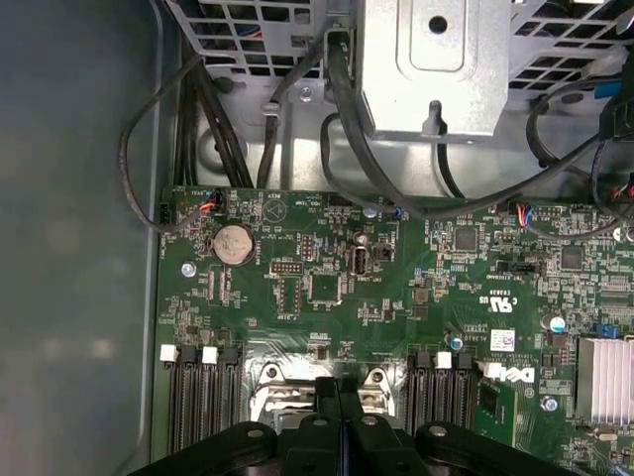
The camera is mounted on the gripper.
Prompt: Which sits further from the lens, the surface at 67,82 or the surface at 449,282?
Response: surface at 449,282

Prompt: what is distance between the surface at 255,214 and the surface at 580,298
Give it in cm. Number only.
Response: 18.0

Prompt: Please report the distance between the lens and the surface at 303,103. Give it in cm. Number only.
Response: 22.2

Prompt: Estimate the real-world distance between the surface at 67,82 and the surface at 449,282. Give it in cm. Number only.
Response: 18.8

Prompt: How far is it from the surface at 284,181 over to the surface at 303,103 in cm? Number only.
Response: 4.6

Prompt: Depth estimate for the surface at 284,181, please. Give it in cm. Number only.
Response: 22.3

